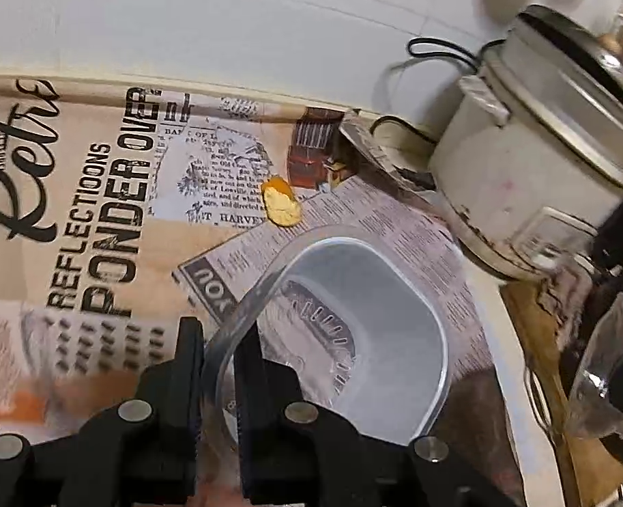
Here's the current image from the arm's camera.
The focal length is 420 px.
Prompt: Distance of the surface at (280,90) relative to the surface at (493,203)?
Response: Approximately 29.2cm.

Prompt: Estimate the camera's range to the surface at (533,404).
Response: 39.4cm.

Prompt: Along the viewing direction, how far away is the surface at (288,226)?
Response: 42.6cm from the camera.

Prompt: Say the depth of the surface at (492,281).
Response: Approximately 49.5cm.

Prompt: If you stretched a string from the surface at (492,281) straight to the surface at (54,259), how long would it be?
Response: Around 48.3cm.

Prompt: Out of the surface at (224,481) and the surface at (54,259), which is closer in?
Response: The surface at (224,481).

Prompt: How distant is the surface at (288,226) from the surface at (224,481)?
Response: About 25.3cm apart.

Prompt: Depth estimate for the surface at (493,203), please.
Response: Looks like 44.0cm.

